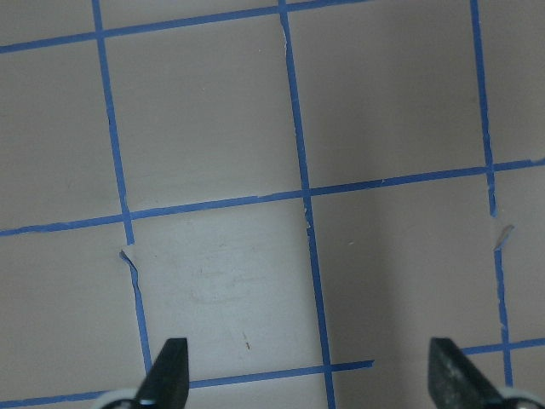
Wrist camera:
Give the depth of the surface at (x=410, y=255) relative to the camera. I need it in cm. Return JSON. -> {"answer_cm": 52.2}
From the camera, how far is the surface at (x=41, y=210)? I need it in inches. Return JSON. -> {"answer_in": 20.6}
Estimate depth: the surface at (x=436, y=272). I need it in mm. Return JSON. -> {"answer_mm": 523}
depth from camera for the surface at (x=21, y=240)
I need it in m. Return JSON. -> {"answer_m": 0.527}
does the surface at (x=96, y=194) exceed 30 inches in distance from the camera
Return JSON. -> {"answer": false}
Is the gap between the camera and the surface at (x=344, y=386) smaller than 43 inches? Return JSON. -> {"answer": true}
